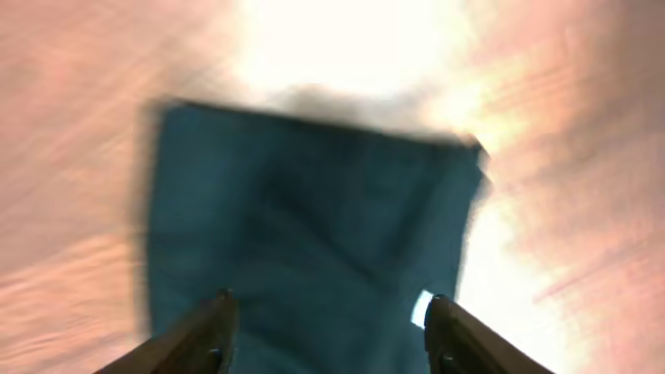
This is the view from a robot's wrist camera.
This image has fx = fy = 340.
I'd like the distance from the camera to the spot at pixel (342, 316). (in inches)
10.4 inches

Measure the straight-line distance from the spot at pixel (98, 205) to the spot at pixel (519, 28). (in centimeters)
31.1 centimeters

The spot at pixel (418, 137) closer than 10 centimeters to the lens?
No

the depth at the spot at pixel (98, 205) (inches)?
9.4 inches

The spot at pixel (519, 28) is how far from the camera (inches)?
8.5 inches

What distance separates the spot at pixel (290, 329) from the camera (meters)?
0.267 meters

